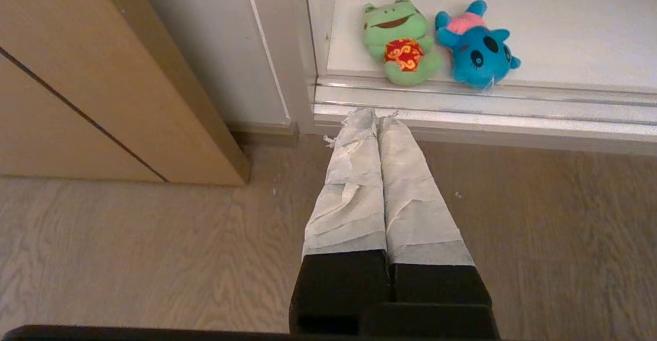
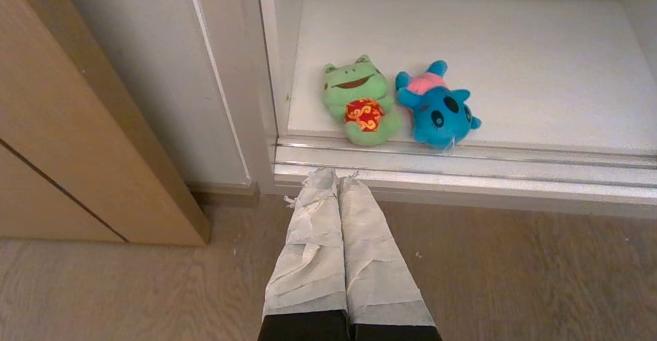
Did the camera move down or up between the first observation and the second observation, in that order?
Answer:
Up.
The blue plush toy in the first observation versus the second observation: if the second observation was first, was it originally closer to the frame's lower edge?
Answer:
Yes.
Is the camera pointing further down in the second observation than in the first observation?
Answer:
No.
